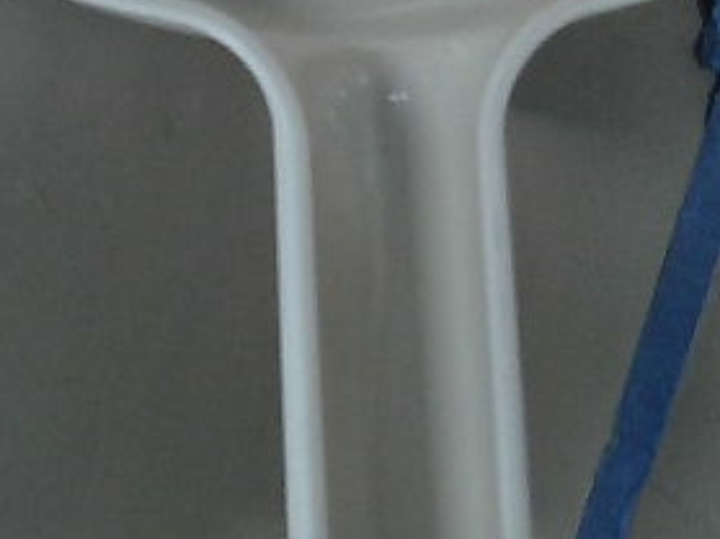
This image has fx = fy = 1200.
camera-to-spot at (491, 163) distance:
16 cm.
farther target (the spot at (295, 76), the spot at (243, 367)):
The spot at (243, 367).
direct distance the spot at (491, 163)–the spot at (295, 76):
3 cm.
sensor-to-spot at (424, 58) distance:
17 cm.
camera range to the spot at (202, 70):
23 cm.
